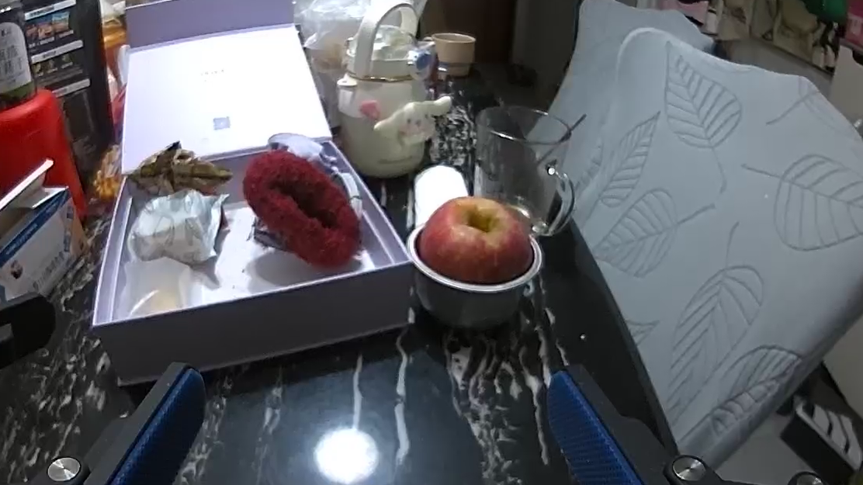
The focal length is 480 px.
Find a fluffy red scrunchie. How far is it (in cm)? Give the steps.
Pixel: (299, 209)
Edges: (254, 158), (352, 256)
Apparent span = sqrt((352 - 254)**2 + (256 - 158)**2) = 139 px
True span ~ 10.9 cm
Distance from the camera = focal length * true span / apparent span = 480 * 10.9 / 139 = 37.6 cm
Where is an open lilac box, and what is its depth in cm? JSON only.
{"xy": [247, 337], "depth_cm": 30.7}
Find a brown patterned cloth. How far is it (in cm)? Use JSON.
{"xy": [178, 171], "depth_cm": 39.1}
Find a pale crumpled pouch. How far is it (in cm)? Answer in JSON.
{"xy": [178, 232], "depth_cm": 37.0}
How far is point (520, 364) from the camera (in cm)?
31.8
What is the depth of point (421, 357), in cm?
32.6
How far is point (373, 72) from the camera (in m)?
0.468
